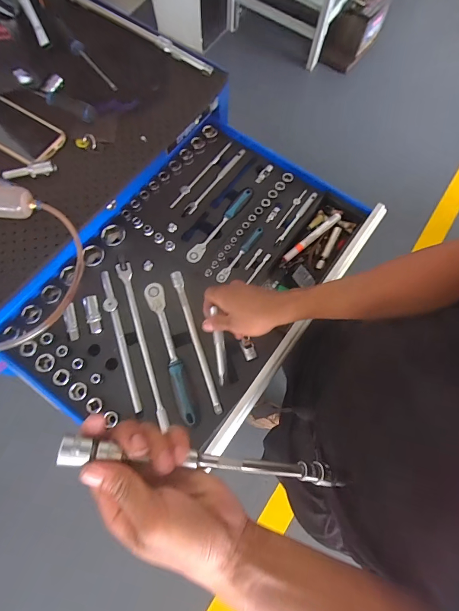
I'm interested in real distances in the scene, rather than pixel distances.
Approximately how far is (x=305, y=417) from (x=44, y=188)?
532 millimetres

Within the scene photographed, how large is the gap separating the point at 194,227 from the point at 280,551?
500 millimetres

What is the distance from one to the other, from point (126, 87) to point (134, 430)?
0.589 metres

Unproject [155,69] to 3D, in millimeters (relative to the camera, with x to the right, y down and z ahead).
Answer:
(-145, -466, 651)

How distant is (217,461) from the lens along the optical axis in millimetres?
298

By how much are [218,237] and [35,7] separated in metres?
0.498

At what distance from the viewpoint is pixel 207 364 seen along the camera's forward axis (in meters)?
0.541

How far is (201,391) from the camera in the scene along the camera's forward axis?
524mm

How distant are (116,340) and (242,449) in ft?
1.500

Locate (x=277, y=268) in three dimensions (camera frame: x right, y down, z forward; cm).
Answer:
(8.9, -6.9, 61.2)

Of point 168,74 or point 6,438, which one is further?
point 6,438

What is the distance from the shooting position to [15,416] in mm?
1444

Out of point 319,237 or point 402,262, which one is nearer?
point 402,262

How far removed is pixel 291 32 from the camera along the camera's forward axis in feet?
5.934

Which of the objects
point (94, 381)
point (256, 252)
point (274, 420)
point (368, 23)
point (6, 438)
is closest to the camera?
point (94, 381)

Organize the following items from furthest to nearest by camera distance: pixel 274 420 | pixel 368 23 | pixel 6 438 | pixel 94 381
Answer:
pixel 368 23 > pixel 6 438 > pixel 274 420 > pixel 94 381

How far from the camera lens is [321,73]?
2.124 m

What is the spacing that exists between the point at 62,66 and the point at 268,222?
48.2 cm

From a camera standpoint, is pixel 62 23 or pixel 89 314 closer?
pixel 89 314

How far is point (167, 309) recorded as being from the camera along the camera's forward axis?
0.564 meters

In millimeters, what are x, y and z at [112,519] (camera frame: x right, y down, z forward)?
(-89, 162, 250)

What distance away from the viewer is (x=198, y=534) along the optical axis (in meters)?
0.240

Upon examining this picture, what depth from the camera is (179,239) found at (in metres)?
0.606
